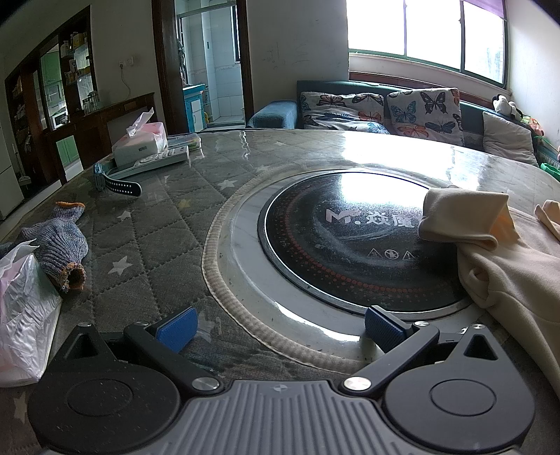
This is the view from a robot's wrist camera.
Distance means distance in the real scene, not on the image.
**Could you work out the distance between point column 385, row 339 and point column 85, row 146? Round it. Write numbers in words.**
three hundred twenty centimetres

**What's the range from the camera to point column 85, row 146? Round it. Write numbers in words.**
two hundred eleven centimetres

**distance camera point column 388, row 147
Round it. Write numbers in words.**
forty-one centimetres

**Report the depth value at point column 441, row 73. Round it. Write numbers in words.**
one hundred eighty centimetres

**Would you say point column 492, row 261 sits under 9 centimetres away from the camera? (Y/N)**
N

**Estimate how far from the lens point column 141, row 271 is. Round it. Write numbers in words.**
nineteen centimetres

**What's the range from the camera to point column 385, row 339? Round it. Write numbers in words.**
eleven centimetres

